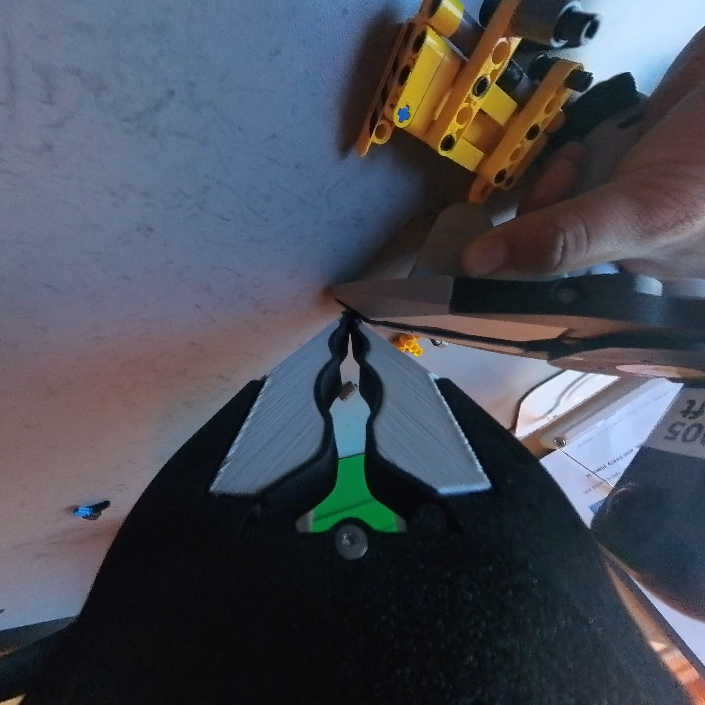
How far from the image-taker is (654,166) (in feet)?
0.281

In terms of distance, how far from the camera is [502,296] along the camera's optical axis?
0.105m

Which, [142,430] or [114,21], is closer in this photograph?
[114,21]

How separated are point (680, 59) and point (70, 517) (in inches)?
14.95

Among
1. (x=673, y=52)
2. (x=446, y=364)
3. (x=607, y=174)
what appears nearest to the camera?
(x=607, y=174)

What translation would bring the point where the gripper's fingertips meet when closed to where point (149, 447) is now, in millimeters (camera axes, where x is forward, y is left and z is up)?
(33, 127, -74)

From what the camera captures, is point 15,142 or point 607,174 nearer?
point 15,142

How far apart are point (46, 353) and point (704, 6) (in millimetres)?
331

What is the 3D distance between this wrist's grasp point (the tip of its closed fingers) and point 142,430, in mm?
138

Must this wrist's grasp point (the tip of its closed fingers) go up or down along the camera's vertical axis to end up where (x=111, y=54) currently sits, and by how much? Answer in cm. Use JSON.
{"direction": "up", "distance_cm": 6.6}

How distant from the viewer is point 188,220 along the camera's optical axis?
0.369ft

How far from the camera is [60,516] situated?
0.196 m

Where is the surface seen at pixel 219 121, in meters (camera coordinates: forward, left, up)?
(0.097, 0.044, 0.076)

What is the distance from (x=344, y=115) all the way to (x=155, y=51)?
5.9cm

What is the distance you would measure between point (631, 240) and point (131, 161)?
15.9 centimetres

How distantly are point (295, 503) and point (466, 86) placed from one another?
0.133 meters

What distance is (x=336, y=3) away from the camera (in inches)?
3.54

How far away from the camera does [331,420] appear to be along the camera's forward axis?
0.083 meters

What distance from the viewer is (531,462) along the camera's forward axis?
0.230 ft

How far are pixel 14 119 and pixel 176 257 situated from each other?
0.051m

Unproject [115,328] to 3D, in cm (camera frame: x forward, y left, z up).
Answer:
(12.9, 10.3, 1.0)

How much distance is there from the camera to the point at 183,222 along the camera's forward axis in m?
0.112

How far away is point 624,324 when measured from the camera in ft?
0.296

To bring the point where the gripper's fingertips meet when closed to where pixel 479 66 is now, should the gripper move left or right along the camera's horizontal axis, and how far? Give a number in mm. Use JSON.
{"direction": "right", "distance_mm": 40}

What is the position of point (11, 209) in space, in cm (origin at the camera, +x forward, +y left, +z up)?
(9.2, 10.6, 4.4)

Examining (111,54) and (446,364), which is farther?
(446,364)

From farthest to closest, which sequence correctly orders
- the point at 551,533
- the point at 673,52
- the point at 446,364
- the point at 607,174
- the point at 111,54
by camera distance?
the point at 446,364
the point at 673,52
the point at 607,174
the point at 111,54
the point at 551,533
